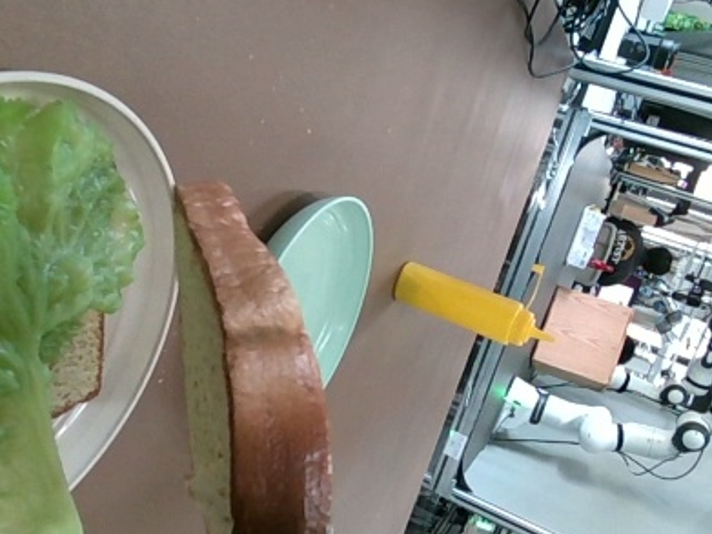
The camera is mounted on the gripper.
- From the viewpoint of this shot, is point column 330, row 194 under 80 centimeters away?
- yes
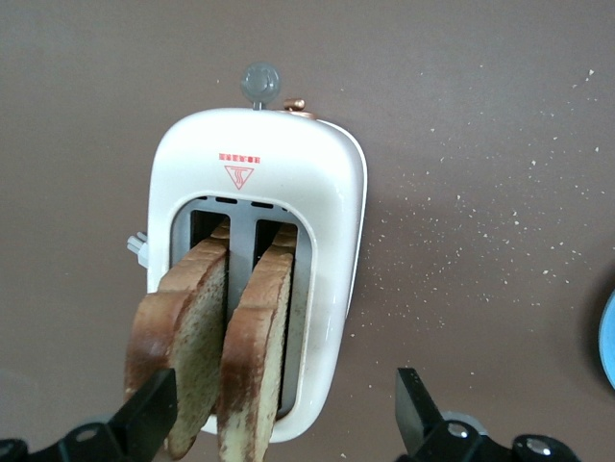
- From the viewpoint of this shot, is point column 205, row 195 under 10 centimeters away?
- no
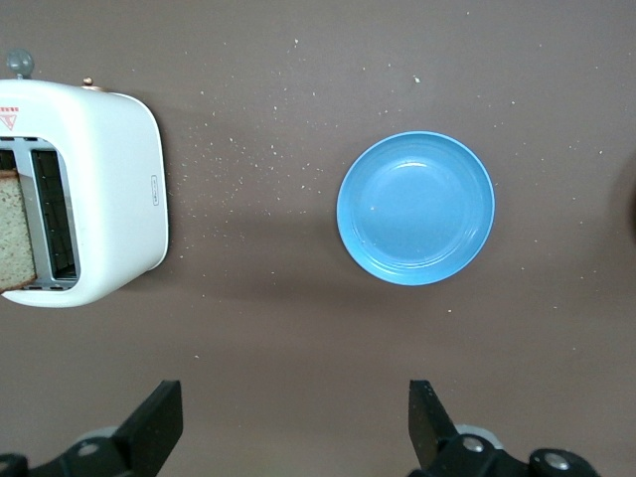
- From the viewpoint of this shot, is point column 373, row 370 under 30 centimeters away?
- no
